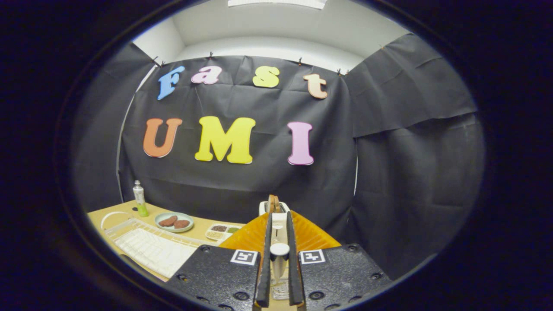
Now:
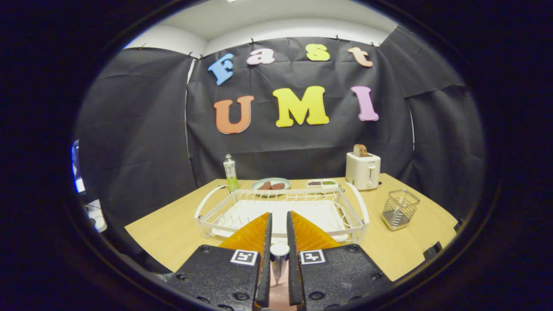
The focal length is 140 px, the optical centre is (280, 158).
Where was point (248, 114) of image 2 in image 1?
[172, 139]
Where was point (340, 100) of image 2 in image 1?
[271, 138]
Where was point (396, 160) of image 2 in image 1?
[329, 208]
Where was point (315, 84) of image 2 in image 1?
[247, 115]
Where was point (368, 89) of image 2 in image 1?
[309, 126]
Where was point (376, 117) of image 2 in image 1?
[309, 161]
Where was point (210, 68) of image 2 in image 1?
[160, 79]
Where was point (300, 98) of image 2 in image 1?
[225, 130]
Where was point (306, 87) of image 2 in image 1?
[236, 118]
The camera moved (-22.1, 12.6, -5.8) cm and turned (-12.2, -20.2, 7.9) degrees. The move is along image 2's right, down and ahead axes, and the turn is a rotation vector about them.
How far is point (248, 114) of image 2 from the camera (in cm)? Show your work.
Match in image 1: (172, 139)
Lens distortion: too large to triangulate
Depth ≈ 87.7 cm
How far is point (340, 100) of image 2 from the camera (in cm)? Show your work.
Match in image 1: (271, 138)
Lens distortion: too large to triangulate
Depth ≈ 80.5 cm
